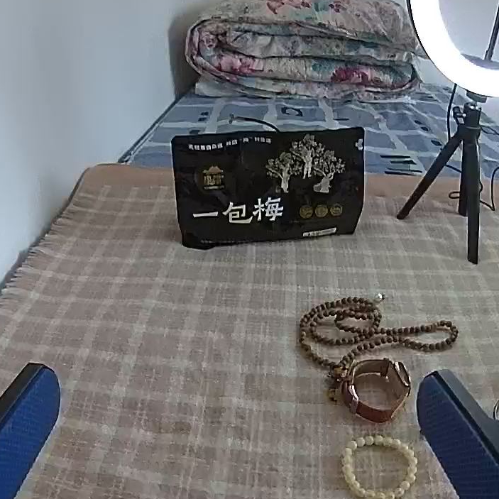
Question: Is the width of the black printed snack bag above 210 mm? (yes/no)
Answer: No.

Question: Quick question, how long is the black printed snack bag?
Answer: 235 mm.

